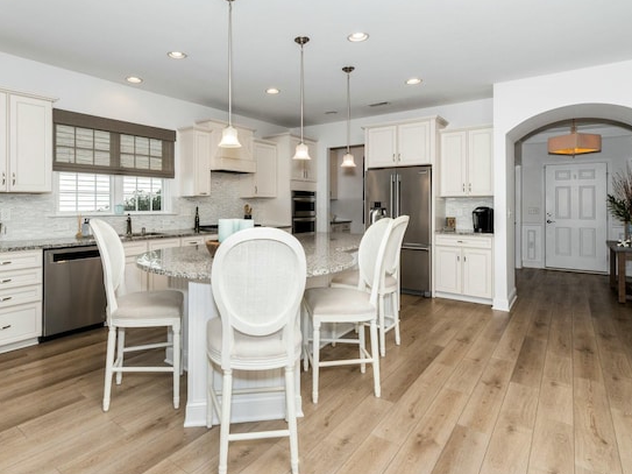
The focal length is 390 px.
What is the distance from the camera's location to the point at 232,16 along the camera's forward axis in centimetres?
292

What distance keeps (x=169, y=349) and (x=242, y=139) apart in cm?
336

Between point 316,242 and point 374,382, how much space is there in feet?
3.97

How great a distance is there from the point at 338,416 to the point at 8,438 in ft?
5.56

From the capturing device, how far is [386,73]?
4.23 meters

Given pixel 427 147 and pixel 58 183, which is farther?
pixel 427 147

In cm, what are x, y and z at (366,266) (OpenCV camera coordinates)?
(33, 20, 266)

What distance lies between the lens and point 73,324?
344 centimetres

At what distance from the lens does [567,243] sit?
7.39 metres

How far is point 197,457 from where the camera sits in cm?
182

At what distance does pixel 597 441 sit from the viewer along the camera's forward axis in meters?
2.03

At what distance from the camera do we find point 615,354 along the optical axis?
127 inches

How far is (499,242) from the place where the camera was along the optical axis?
4703 mm

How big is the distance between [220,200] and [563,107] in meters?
4.32

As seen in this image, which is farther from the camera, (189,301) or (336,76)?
(336,76)

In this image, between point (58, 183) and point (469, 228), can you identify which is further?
point (469, 228)

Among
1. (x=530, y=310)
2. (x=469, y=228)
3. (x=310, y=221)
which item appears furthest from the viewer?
(x=310, y=221)

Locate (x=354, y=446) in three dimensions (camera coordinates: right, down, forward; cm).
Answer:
(18, 102, 193)

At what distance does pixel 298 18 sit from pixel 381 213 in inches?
117

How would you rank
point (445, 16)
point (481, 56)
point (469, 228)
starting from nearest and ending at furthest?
1. point (445, 16)
2. point (481, 56)
3. point (469, 228)

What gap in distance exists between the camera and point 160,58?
3671 mm

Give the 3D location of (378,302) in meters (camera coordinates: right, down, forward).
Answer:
(0.45, 0.47, 2.87)

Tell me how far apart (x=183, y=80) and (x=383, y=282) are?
326 cm
